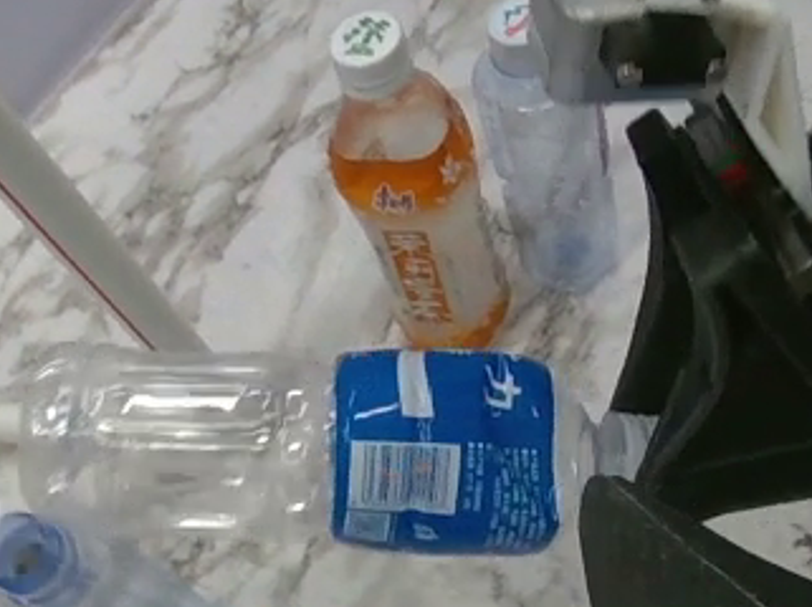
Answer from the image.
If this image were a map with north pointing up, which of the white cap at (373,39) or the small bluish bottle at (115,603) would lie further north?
the white cap
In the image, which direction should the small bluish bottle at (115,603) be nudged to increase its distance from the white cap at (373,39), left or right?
left
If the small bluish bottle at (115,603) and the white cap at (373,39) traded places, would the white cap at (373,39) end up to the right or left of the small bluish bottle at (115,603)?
left
